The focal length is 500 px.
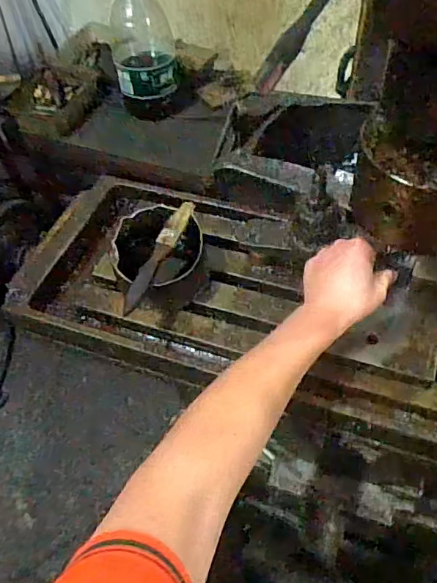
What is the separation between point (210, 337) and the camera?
54.0 centimetres

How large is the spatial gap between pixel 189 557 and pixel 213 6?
1716 mm

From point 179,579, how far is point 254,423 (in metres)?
0.120

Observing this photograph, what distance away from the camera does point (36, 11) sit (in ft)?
6.229

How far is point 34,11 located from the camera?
1.896m

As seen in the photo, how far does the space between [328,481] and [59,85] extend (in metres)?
1.446

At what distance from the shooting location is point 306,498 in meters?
0.602

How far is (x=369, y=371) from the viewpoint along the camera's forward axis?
47.4cm

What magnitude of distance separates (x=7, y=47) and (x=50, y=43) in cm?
15.8

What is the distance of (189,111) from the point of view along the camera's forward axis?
1.543m

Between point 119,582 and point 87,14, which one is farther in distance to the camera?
point 87,14

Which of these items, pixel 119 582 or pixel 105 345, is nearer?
pixel 119 582

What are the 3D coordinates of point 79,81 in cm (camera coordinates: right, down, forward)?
(-43.9, -66.4, 160.9)

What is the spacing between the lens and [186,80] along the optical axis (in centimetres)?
151.1

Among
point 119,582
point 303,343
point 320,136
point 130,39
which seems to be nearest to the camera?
point 119,582

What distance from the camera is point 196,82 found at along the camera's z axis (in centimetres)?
153.9

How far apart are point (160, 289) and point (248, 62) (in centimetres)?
138.1

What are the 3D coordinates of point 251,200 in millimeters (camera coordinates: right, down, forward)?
(45, -121, 667)

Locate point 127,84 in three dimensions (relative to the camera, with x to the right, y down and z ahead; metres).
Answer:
(-0.255, -0.580, 1.420)

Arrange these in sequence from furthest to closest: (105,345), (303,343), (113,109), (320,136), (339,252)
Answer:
1. (113,109)
2. (320,136)
3. (105,345)
4. (339,252)
5. (303,343)

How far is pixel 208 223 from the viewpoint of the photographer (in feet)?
2.002

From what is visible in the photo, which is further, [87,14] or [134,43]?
[87,14]

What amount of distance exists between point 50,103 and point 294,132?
108.2 cm
